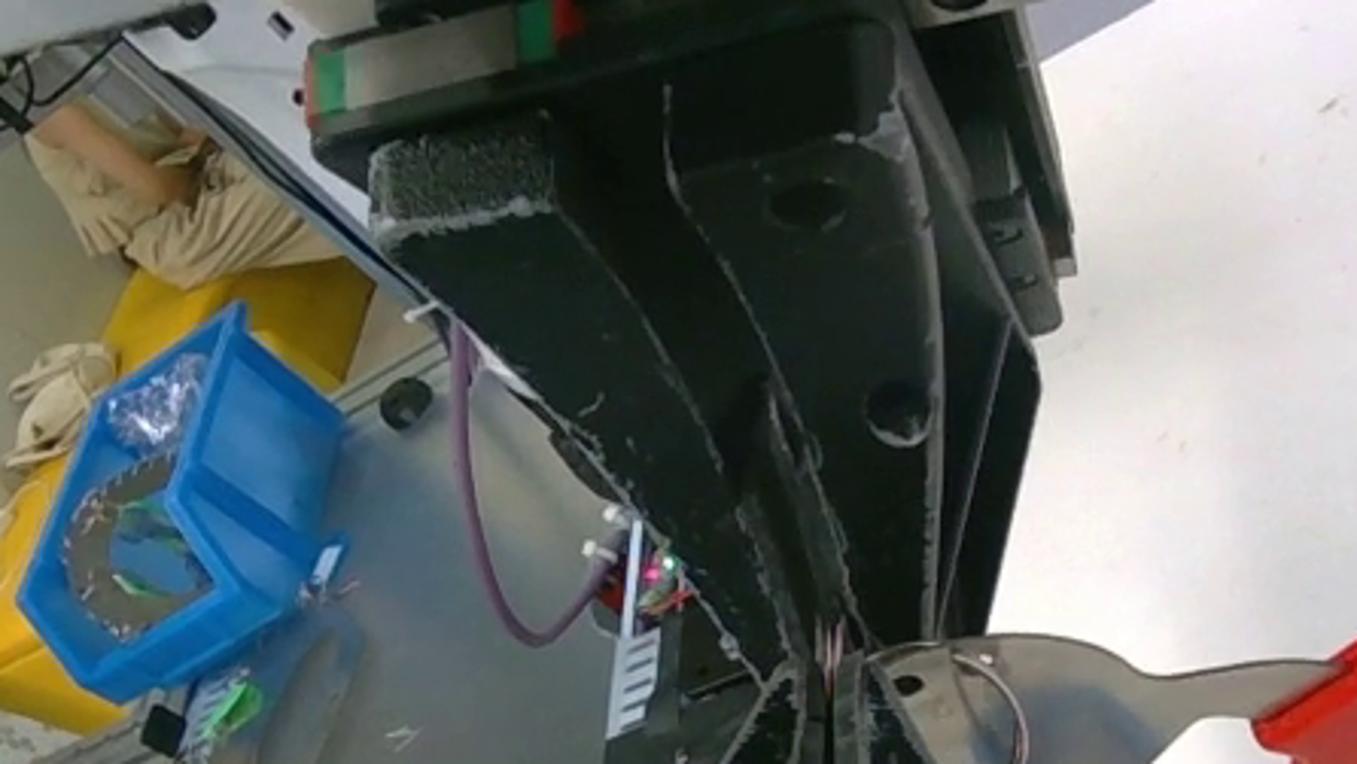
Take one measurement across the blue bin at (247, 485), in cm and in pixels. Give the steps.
Actual size ~ 24.0 cm
Opposite edges: (47, 640), (317, 393)
Size in the image = sqrt((317 - 47)**2 + (640 - 393)**2) = 366 px
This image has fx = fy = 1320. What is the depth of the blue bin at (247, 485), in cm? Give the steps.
Depth = focal length * actual size / size in the image = 1320 * 24.0 / 366 = 86.6 cm
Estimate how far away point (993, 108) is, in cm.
16.3
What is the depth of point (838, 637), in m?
0.165
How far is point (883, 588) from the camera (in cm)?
16.6
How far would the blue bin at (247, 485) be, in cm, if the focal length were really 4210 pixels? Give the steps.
Depth = focal length * actual size / size in the image = 4210 * 24.0 / 366 = 276.1 cm
